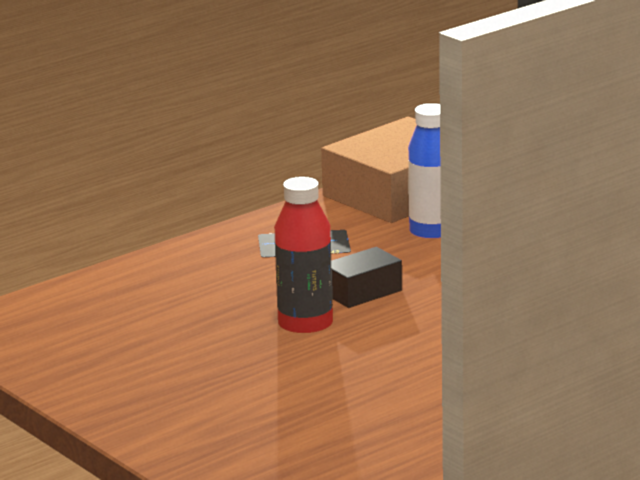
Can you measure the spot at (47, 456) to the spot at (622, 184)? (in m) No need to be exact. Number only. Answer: 2.2
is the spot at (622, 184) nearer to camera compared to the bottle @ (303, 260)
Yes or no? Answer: yes
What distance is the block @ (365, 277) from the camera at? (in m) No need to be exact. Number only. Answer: 2.2
